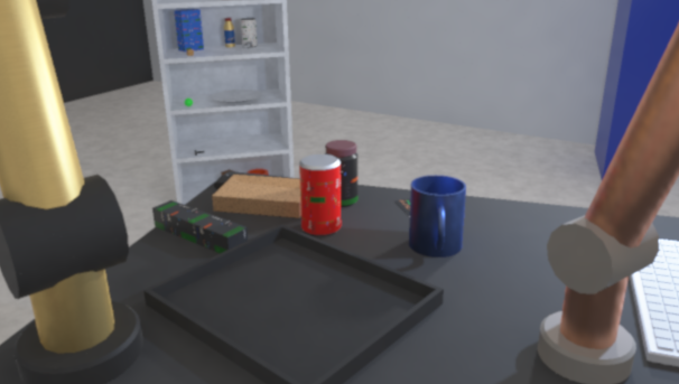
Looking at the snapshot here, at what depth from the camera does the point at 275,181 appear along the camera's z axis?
111.9 centimetres

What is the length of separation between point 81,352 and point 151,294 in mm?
139

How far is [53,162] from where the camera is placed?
592mm

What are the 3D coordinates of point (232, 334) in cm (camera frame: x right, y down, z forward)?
(-13.2, 17.5, 73.1)

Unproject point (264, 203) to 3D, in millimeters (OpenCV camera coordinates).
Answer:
(-132, 20, 1046)

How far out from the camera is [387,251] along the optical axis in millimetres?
930

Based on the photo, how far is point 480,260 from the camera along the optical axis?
903 millimetres

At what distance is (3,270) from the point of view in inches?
24.43

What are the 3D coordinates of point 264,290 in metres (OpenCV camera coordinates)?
(-0.103, 0.136, 0.822)

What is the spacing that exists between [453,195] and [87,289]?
1.665 feet

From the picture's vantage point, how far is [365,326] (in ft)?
2.45

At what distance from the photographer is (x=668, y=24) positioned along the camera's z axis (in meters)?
2.54

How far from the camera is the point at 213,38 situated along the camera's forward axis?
2.65 metres

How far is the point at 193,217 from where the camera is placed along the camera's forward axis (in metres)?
0.96

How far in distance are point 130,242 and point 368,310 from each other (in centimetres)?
178.8
